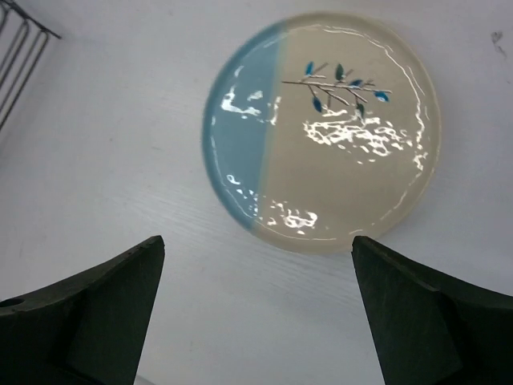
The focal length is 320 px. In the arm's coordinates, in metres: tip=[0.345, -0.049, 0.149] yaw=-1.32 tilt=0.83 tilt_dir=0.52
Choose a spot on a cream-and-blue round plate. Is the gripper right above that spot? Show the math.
Cream-and-blue round plate: at (321, 123)
Spot straight below the gripper: (303, 212)
Offset right in the image: about 0.017 m
Offset up in the image: about 0.079 m
Image right, in the arm's axes = (cos(yaw), sin(yaw)) = (cos(-1.32), sin(-1.32)) = (0.248, -0.969)
Image up, in the arm's axes = (-sin(yaw), cos(yaw)) = (0.969, 0.248)
Move = offset right * image right + offset up * image up = 0.017 * (0.248, -0.969) + 0.079 * (0.969, 0.248) = (0.081, 0.003) m
New position = tip + move = (0.345, -0.049) + (0.081, 0.003) = (0.426, -0.046) m
Distance to move = sqrt(0.081^2 + 0.003^2) = 0.081 m
Lined up (within 0.02 m)? 0.081 >= 0.02, so no
